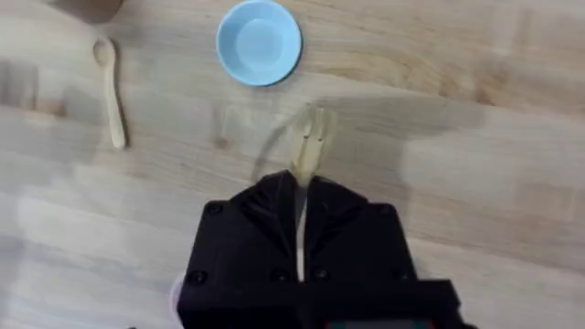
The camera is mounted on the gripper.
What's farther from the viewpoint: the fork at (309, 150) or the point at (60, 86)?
the point at (60, 86)

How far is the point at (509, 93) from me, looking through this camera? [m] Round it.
roughly 0.31m

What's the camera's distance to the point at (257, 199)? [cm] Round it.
roughly 16cm

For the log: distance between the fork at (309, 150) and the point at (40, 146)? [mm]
roughly 302mm

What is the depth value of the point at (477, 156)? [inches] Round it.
roughly 12in

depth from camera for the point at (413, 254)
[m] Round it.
roughly 0.32m

